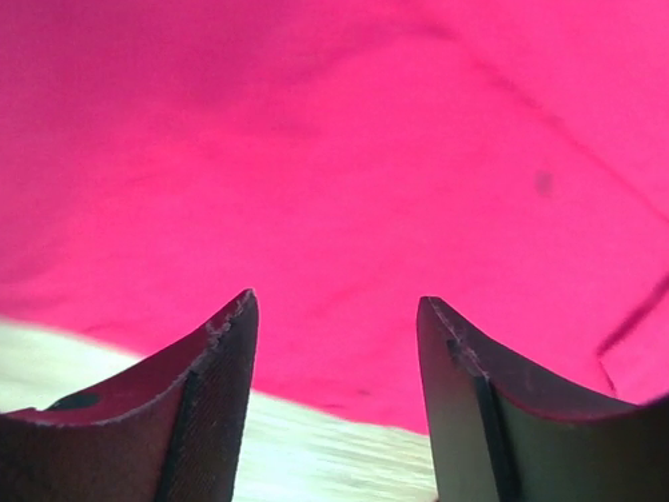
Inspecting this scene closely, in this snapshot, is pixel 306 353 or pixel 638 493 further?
pixel 306 353

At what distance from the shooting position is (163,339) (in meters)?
0.242

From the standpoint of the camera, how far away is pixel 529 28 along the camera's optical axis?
229 mm

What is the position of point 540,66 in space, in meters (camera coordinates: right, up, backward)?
(0.096, 0.087, -0.240)

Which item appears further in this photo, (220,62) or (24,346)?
(24,346)

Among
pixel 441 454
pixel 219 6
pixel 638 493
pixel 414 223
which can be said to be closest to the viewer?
pixel 638 493

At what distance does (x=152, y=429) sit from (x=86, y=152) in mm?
150

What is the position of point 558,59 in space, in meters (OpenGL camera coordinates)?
(0.106, 0.091, -0.242)

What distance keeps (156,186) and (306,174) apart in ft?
0.200

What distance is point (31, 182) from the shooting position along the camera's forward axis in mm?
190

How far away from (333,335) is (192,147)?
0.409ft

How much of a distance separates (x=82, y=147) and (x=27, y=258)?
5.0cm

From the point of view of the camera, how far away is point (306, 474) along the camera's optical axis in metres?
0.327

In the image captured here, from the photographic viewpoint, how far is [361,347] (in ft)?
0.948

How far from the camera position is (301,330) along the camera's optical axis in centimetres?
26.8

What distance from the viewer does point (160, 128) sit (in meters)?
0.196

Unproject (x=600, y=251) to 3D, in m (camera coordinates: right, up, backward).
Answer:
(0.166, 0.000, -0.320)

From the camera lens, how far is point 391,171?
24.0cm

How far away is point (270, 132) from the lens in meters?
0.211

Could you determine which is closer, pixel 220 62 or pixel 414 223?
pixel 220 62

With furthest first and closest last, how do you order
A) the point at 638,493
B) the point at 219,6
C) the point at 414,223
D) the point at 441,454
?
the point at 414,223 → the point at 219,6 → the point at 441,454 → the point at 638,493

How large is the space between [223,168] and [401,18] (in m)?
0.093

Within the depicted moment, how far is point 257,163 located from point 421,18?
8.9 cm
